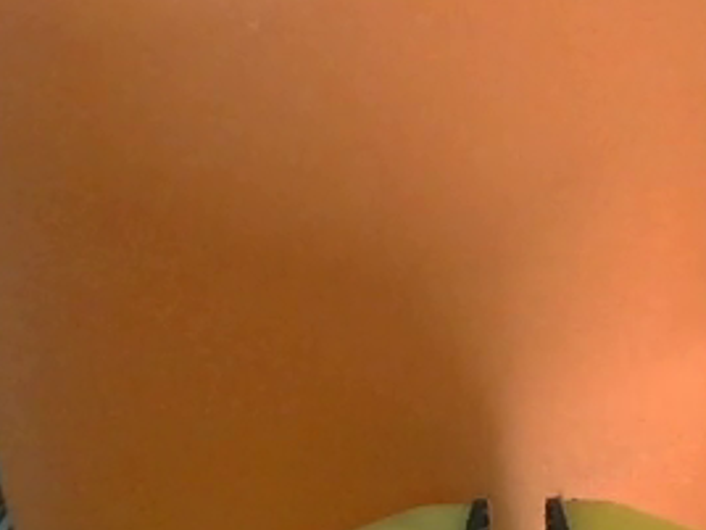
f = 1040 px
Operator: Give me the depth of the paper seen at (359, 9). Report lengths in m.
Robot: 0.075
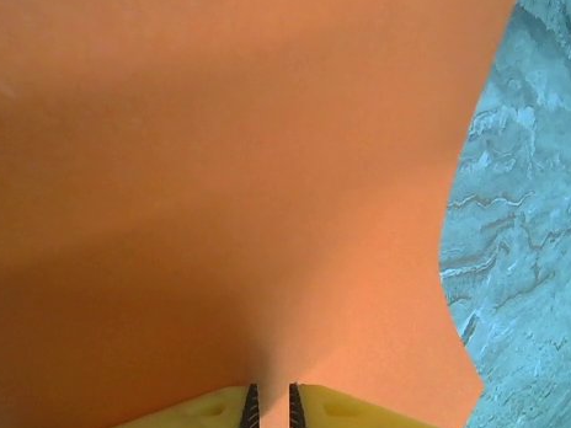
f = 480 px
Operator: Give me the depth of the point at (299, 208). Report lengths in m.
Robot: 0.092
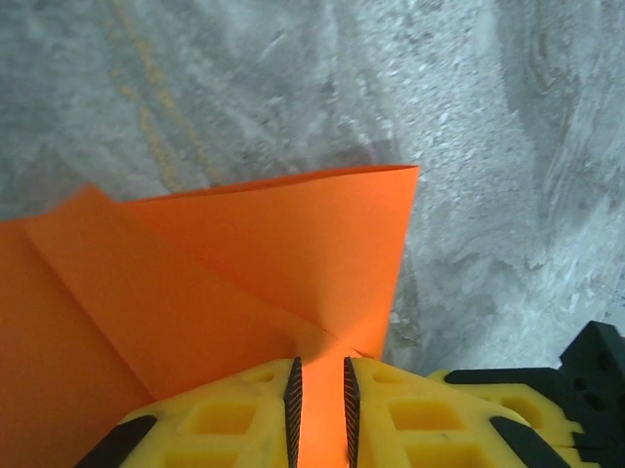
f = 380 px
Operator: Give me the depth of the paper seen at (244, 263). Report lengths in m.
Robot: 0.074
